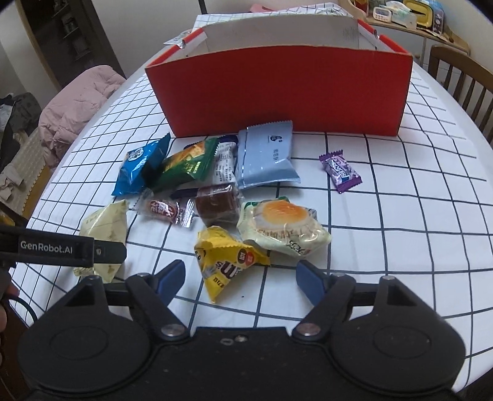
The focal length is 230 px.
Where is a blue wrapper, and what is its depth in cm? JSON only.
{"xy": [139, 169], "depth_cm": 19.6}
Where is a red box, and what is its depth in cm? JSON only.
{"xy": [324, 72], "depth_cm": 17.6}
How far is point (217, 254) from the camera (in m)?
0.133
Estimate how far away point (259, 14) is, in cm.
70.0
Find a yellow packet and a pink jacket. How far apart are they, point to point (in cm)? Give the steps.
Yellow packet: pixel (223, 256), depth ≈ 13.4 cm
Pink jacket: pixel (62, 120), depth ≈ 76.5 cm
Gap across the image ≈ 94.0 cm
Depth gap = 76.5 - 13.4 = 63.1 cm
Straight-line distance = √(gap across the image² + depth gap²) = √(94.0² + 63.1²) = 113.2 cm
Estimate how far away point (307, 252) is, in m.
0.149
